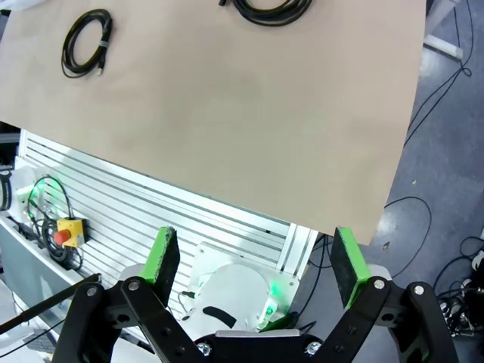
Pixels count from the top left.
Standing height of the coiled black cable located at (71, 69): 2.3 cm.
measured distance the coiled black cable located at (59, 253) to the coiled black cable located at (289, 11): 92.5 cm.
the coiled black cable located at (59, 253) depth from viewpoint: 74.7 cm.
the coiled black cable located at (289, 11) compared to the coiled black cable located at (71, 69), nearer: The coiled black cable located at (289, 11).
